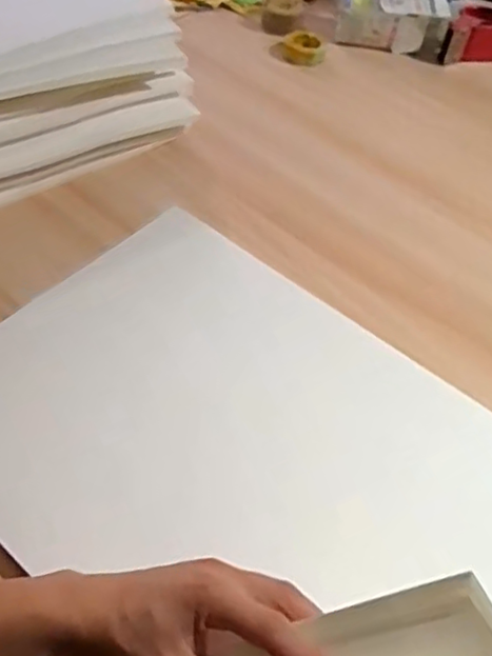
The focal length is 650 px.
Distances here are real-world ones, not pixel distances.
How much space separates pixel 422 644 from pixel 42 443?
0.40 m

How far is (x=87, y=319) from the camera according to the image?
64.0 cm

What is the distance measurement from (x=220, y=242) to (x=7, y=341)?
0.787ft

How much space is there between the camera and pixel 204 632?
404 mm

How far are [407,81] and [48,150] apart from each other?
1.903 ft

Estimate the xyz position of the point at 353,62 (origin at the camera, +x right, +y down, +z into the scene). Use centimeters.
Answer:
(16.5, -41.6, 101.2)

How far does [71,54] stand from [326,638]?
1.896ft

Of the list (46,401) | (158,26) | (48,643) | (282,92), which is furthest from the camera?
(282,92)

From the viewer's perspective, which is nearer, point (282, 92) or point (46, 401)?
point (46, 401)

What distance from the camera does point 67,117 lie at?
0.71m

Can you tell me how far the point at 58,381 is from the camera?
2.080 feet

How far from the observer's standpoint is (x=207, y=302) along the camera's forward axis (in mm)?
674

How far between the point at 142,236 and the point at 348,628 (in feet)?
1.39

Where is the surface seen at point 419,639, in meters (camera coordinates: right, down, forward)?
(0.092, 0.167, 0.373)

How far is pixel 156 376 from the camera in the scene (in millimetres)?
671

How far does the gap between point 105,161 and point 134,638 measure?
54.4 centimetres

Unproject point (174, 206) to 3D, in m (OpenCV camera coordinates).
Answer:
(-0.081, -0.136, 0.713)

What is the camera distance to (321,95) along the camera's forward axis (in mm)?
954

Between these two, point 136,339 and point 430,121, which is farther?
point 430,121

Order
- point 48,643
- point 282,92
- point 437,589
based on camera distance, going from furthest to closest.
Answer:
point 282,92 > point 48,643 > point 437,589

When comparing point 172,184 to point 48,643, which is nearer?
point 48,643

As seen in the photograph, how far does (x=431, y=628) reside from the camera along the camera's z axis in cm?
36.8

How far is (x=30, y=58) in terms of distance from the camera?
637 mm
